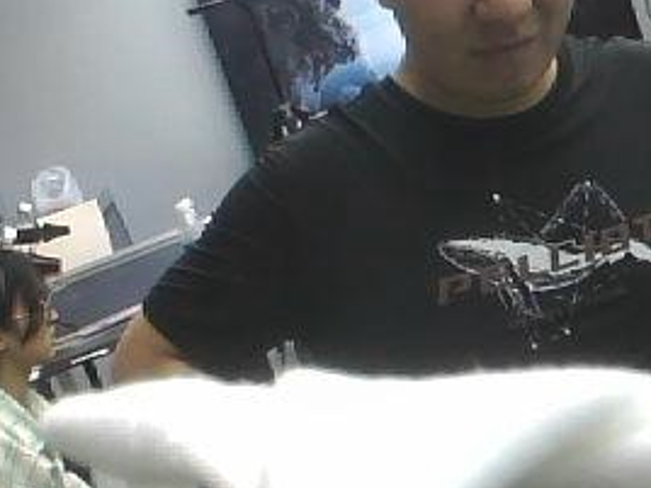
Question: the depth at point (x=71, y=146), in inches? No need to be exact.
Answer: 174

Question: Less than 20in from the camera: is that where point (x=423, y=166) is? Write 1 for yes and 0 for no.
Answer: 0

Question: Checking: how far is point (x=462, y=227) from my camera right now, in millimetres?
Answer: 807

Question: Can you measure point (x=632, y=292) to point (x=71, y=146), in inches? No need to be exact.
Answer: 150

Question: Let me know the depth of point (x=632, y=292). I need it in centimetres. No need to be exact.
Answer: 82

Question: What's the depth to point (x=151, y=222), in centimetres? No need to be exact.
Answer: 442

